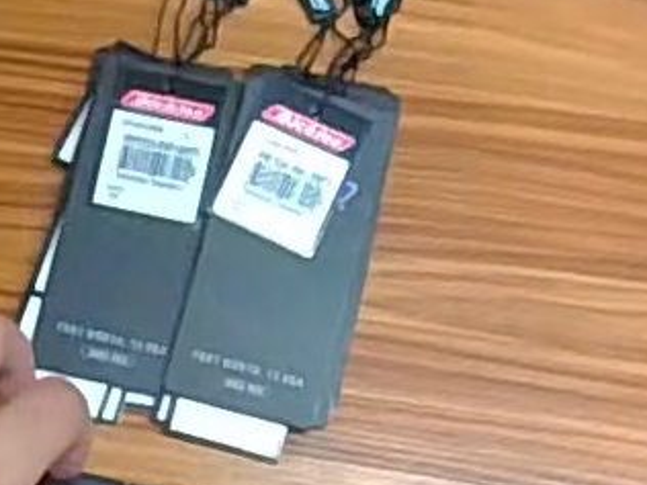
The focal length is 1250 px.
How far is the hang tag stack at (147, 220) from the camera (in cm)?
40.9
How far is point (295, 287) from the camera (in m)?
0.396
